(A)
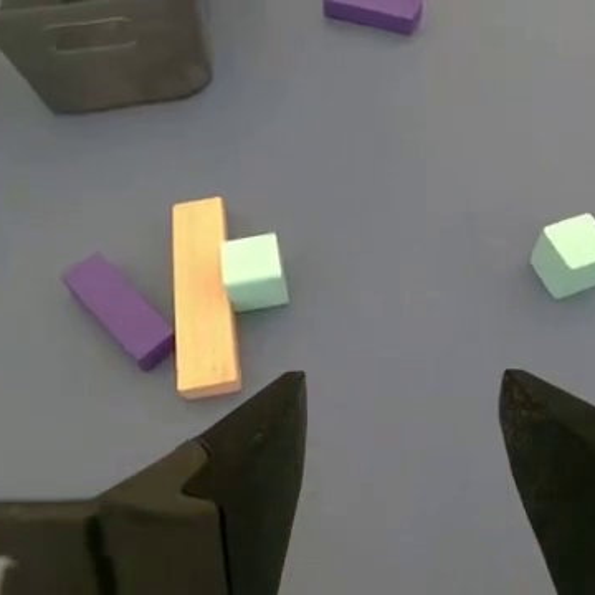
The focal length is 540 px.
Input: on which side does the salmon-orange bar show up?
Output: Left.
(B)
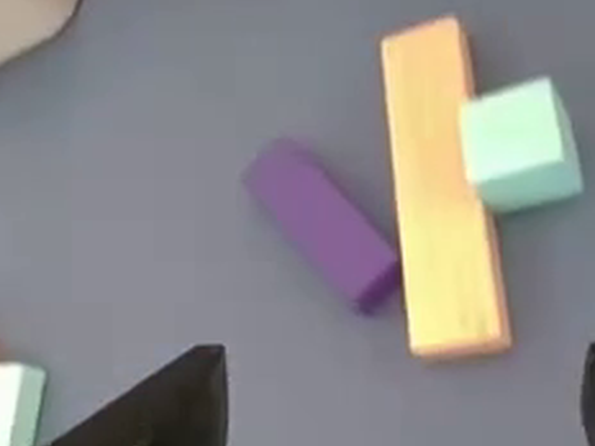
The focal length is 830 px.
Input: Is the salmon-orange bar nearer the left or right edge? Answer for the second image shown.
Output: Right.
